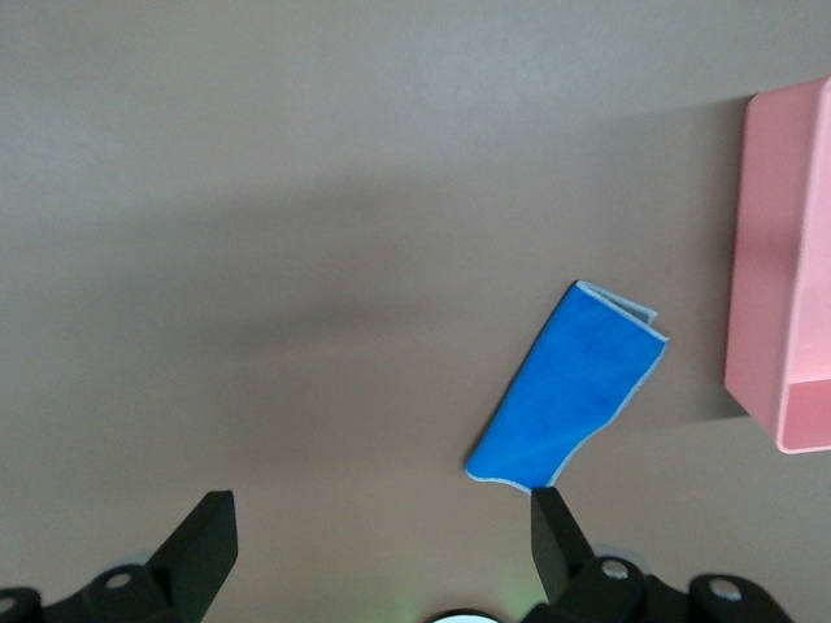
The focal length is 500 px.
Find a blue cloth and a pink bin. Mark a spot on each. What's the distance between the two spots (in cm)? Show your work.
Blue cloth: at (595, 351), depth ≈ 51.8 cm
Pink bin: at (777, 375), depth ≈ 43.8 cm
Gap across the image ≈ 13.4 cm
Depth gap = 51.8 - 43.8 = 8.0 cm
Distance = sqrt(gap across the image^2 + depth gap^2) = sqrt(13.4^2 + 8.0^2) = 15.6 cm
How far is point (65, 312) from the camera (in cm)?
51.1
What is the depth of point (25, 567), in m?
0.63
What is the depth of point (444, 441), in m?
0.57
